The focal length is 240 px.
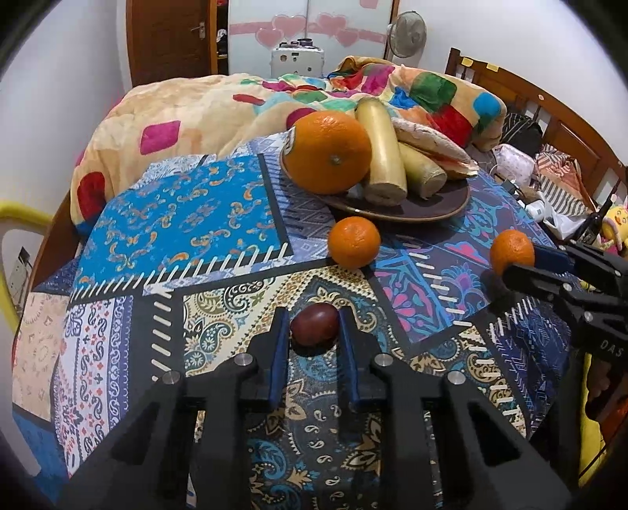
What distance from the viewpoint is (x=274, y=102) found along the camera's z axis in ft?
1.33

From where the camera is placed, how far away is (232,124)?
40.6cm

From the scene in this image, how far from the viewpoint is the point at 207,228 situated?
17.5 cm

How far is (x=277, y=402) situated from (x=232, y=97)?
1.965 feet

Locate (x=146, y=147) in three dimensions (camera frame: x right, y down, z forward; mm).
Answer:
(-337, -212, 361)

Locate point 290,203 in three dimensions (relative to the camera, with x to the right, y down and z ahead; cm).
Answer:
(-2.0, -4.1, 19.8)

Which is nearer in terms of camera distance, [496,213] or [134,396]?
[134,396]

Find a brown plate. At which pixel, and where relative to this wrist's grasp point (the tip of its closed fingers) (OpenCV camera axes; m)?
(427, 204), offset (0.101, -0.078, 0.065)

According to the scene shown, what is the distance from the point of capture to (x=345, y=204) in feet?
0.55

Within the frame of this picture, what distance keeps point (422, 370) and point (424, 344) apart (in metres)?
0.02

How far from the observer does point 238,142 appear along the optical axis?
1.281ft

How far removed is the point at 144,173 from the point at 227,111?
0.22 m

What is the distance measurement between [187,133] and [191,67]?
2.20m

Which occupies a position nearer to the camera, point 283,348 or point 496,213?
point 283,348

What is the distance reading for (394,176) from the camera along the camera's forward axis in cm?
16.7

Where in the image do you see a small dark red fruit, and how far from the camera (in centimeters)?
(314, 323), 11.2 centimeters

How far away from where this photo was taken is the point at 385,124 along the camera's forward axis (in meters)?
0.19

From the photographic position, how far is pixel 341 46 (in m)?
1.44

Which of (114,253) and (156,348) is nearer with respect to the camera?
(156,348)
